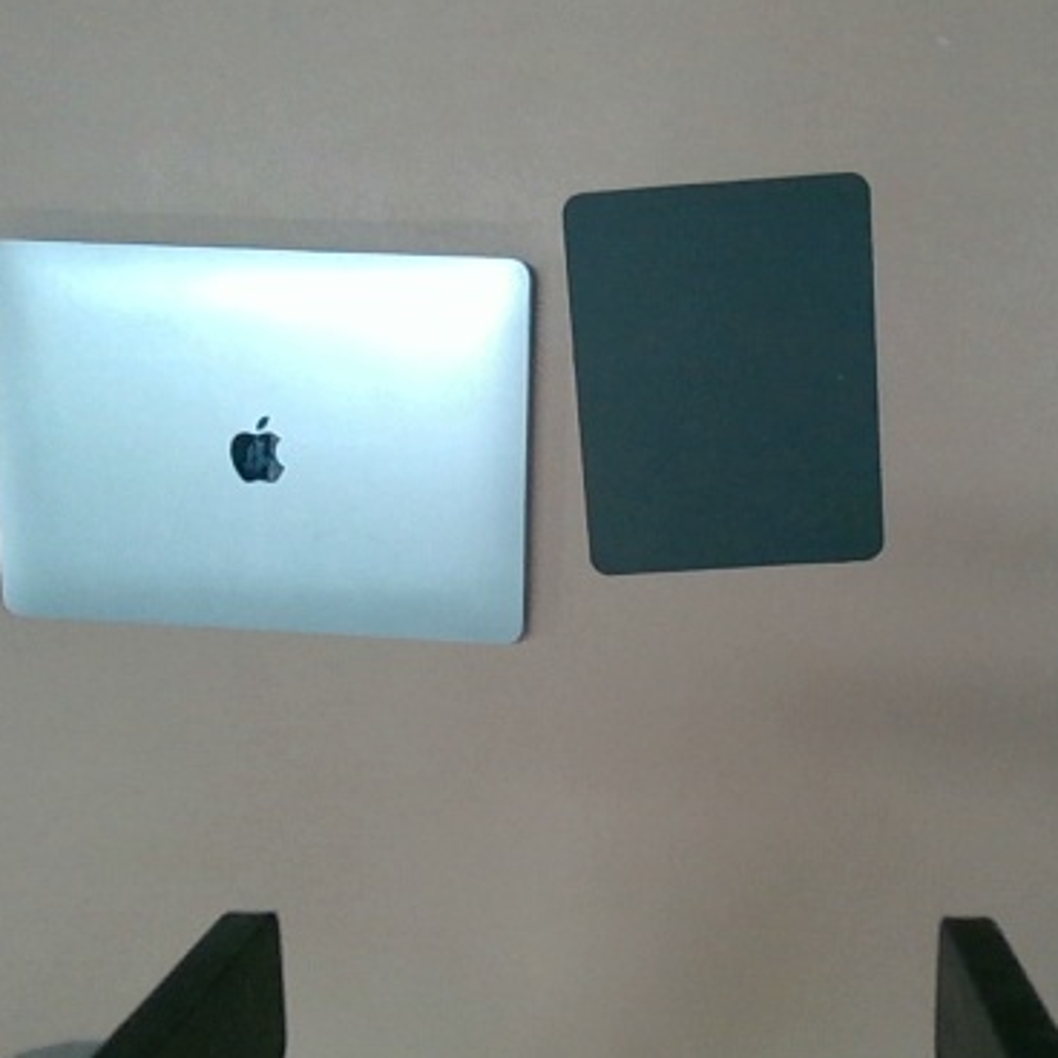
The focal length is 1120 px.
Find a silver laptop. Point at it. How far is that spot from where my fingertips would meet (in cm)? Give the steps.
Where the fingertips would meet: pixel (608, 974), depth ≈ 16.4 cm
Silver laptop: pixel (245, 438), depth ≈ 61.9 cm
Forward = object depth − fingertip depth = 61.9 − 16.4 = 45.5 cm
Right of the fingertips ≈ -23.1 cm
Down from the fingertips ≈ -12.6 cm
Straight-line distance = √(forward² + right² + down²) = √(45.5² + (-23.1)² + (-12.6)²) = 52.6 cm
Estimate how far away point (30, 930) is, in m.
0.683
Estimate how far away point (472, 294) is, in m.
0.600
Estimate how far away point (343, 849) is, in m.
0.667
